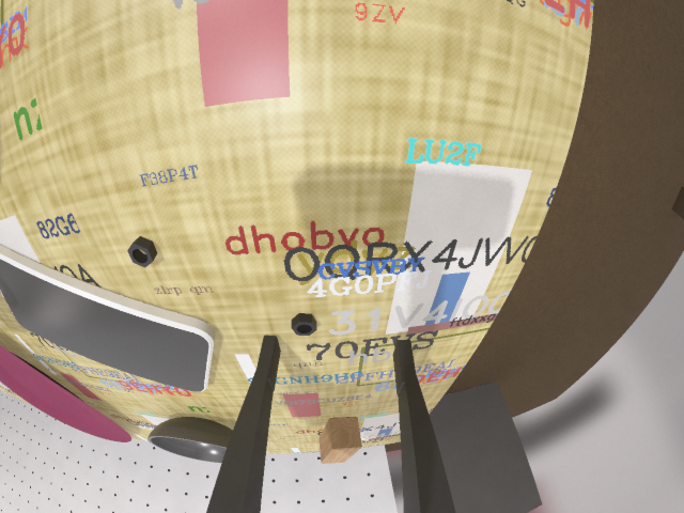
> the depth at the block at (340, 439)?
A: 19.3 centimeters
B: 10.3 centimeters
A
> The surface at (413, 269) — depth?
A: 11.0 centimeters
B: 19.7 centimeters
A
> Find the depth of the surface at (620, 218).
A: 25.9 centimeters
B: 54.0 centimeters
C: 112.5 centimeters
C
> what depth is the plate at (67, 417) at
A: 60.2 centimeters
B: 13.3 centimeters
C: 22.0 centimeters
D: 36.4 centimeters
C
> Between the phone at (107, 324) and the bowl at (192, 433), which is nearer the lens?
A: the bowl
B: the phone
B
